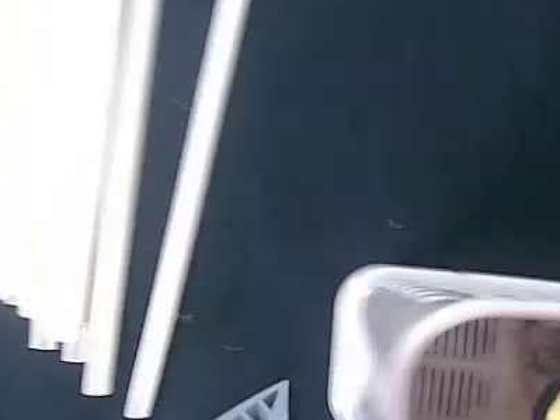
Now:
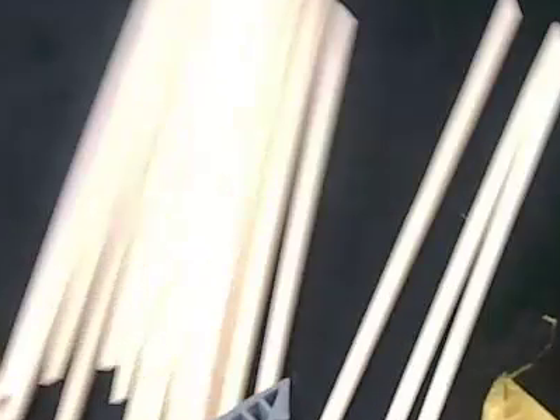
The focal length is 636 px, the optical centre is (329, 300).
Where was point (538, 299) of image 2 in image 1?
[261, 185]
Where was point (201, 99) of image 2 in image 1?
out of view
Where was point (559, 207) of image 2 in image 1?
[272, 108]
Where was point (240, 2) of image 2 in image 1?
out of view
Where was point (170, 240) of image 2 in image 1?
out of view
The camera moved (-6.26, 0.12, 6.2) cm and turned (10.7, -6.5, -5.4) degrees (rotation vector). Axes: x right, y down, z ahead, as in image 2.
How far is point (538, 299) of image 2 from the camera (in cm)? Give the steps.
In image 1: (261, 185)
Lens distortion: small
Corrected for the turn = (261, 185) rotated by (-10.7, 6.5, 5.4) degrees = (339, 303)
Shift in x = 339 - 538 = -199 px
Pixels from centre = 339 - 329 = 10 px
Depth = (focal length * move right - pixels from centre * move ahead) / shift = (636 * (-6.26) - 10 * 6.2) / (-199) = (-3981.36 - 62) / (-199) = -4043.36 / (-199) = 20.3 cm
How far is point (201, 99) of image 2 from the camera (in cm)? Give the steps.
In image 1: out of view, so can't triangulate
Depth by eye ≈ 22.0 cm
